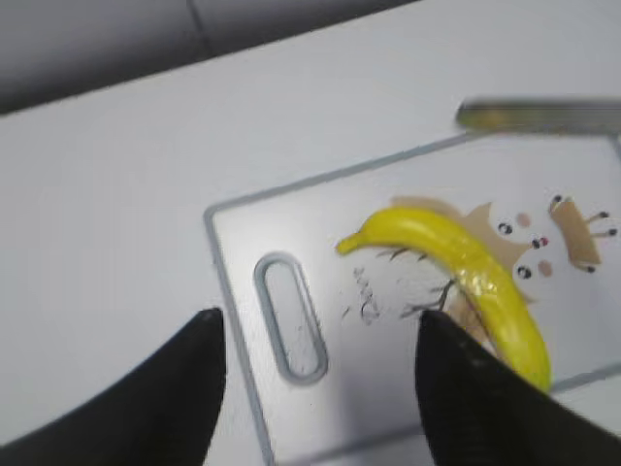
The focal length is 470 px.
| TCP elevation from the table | 271 millimetres |
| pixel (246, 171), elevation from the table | 0 millimetres |
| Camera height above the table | 395 millimetres |
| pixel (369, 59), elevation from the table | 0 millimetres |
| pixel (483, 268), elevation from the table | 36 millimetres |
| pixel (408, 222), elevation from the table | 35 millimetres |
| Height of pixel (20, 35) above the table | 45 millimetres |
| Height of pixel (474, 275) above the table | 35 millimetres |
